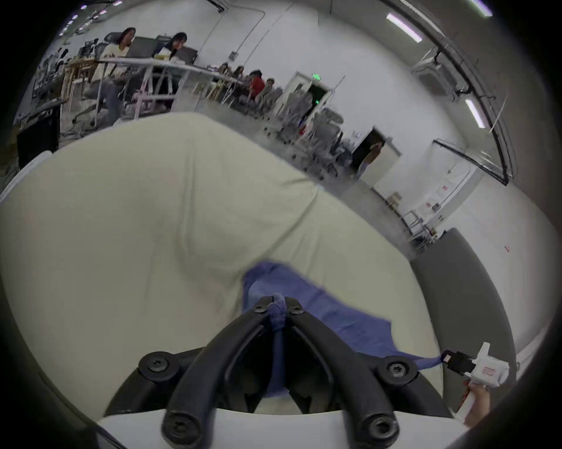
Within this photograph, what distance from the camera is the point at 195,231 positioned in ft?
1.071

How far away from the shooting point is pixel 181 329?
19.6cm

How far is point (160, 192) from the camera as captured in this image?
33.5cm

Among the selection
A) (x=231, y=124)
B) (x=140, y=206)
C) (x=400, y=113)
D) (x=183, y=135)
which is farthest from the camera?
(x=400, y=113)

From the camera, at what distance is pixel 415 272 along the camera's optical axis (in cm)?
101.2

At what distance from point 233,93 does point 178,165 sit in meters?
4.289

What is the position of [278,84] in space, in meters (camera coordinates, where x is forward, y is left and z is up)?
(4.711, 0.085, 5.117)

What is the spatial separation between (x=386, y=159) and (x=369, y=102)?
7.609ft

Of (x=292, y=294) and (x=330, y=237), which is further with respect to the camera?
(x=330, y=237)

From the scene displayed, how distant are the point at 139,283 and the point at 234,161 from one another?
53.8 centimetres

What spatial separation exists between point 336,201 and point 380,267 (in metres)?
0.451

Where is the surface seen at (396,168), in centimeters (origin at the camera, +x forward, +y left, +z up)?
(552.7, -469.0, 229.3)

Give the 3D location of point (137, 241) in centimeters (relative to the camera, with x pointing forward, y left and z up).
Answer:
(23.8, 27.0, -3.2)

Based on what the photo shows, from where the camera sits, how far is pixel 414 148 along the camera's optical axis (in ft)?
15.801

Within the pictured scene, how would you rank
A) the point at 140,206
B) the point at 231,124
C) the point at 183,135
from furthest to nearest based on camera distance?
the point at 231,124 > the point at 183,135 > the point at 140,206

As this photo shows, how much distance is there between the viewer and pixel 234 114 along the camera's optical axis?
10.554 feet

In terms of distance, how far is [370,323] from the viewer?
40.7 centimetres

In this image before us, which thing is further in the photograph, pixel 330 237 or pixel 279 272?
pixel 330 237

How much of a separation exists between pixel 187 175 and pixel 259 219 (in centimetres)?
24.6

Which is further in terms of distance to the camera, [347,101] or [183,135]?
[347,101]

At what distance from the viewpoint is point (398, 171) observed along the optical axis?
18.254ft

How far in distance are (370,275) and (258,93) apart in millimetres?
4429

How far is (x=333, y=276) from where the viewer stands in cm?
47.0
